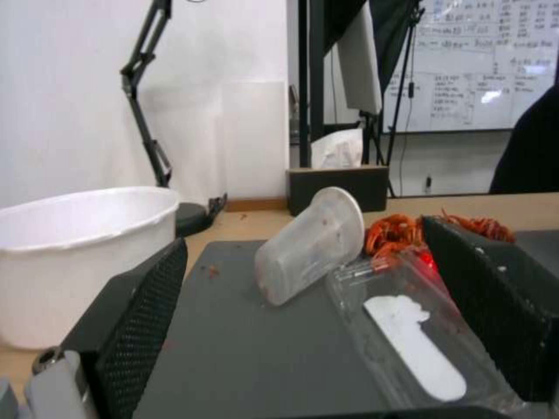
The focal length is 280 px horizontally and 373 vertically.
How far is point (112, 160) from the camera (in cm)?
72.7
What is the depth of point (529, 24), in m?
2.201
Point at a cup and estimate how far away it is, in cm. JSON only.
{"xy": [308, 253], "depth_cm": 34.2}
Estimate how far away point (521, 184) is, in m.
1.508
